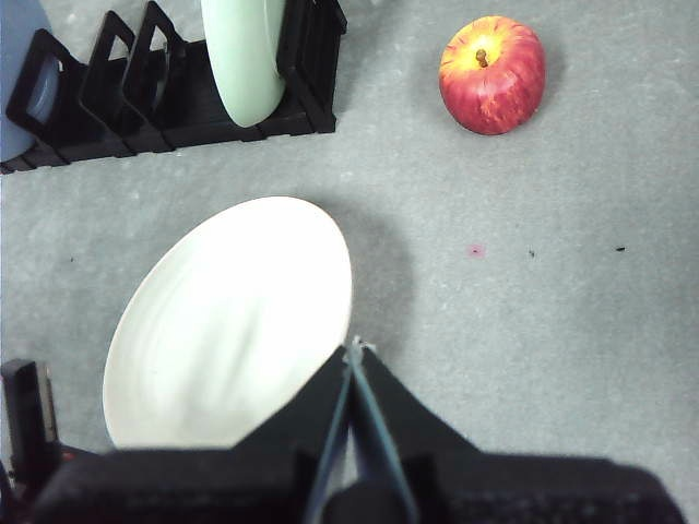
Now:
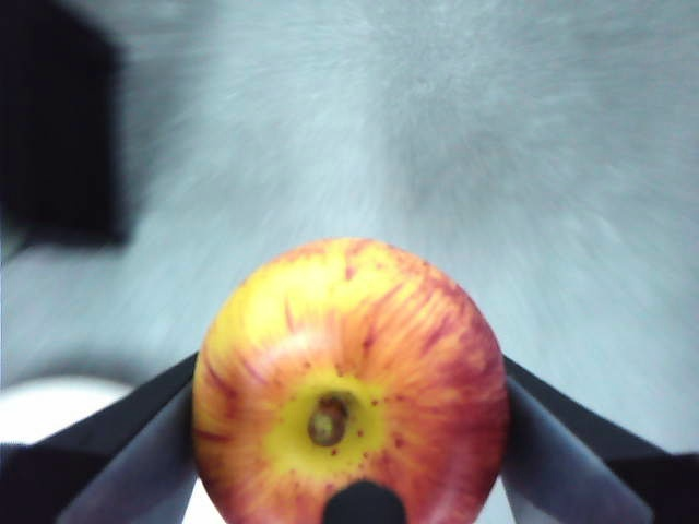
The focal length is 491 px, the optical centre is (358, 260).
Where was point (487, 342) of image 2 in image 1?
moved
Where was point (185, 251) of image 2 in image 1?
[364, 129]
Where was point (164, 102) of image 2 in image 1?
[361, 48]
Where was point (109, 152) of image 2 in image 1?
[327, 72]
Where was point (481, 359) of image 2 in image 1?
moved
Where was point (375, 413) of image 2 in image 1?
out of view
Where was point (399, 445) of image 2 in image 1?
out of view
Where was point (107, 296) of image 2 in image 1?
[312, 158]
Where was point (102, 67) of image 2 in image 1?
[330, 26]
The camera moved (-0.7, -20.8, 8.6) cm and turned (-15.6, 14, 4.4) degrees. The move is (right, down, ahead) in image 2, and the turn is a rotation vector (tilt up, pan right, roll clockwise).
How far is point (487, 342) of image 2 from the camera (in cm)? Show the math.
Match in image 1: it moved, so can't triangulate
Depth ≈ 9.7 cm
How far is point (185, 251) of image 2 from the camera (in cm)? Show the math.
Match in image 1: (364, 129)
Lens distortion: small
Without the rotation = (364, 129) rotated by (15.6, -14, -4.4) degrees = (217, -33)
Disparity in y = -33 - 251 = -284 px
Pixels from centre = -33 - 260 = -293 px
Depth = (focal length · move down - pixels from centre · move ahead) / disparity = (491 · (-20.8) - (-293) · 8.6) / (-284) = (-10212.8 - (-2519.8)) / (-284) = -7693 / (-284) = 27.1 cm
